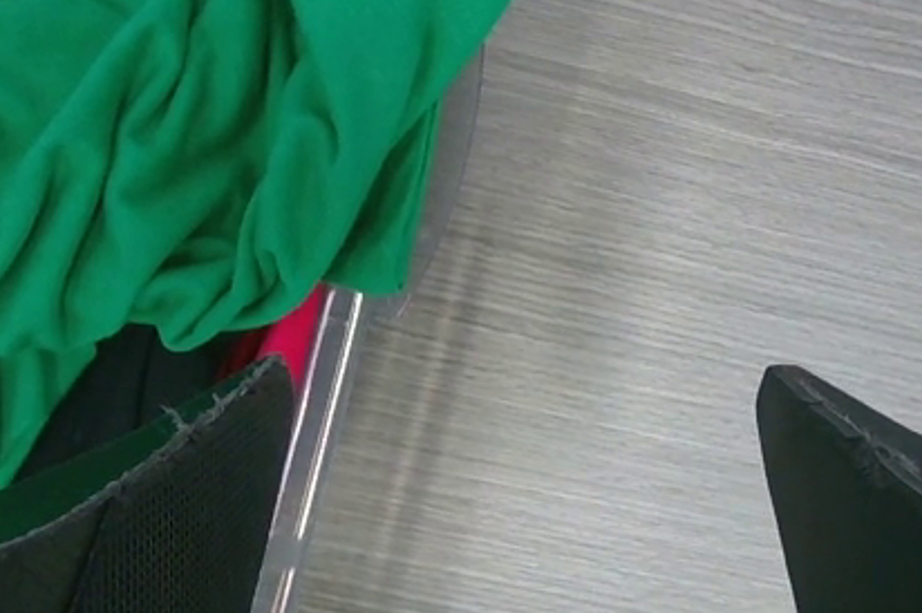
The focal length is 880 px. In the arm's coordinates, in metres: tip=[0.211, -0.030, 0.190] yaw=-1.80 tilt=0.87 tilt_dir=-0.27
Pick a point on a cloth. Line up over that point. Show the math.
Cloth: at (155, 25)
Spot straight below the gripper: (514, 320)
Gap right in the image: about -0.095 m
Gap up in the image: about 0.083 m
Image right, in the arm's axes = (cos(yaw), sin(yaw)) = (cos(-1.80), sin(-1.80)) = (-0.227, -0.974)
Image up, in the arm's axes = (-sin(yaw), cos(yaw)) = (0.974, -0.227)
Move = gap right * image right + gap up * image up = -0.095 * (-0.227, -0.974) + 0.083 * (0.974, -0.227) = (0.102, 0.074) m
New position = tip + move = (0.211, -0.030) + (0.102, 0.074) = (0.313, 0.044) m
Distance to move = sqrt(0.102^2 + 0.074^2) = 0.126 m
Lined up before the move (within 0.02 m)? 0.126 >= 0.02, so no
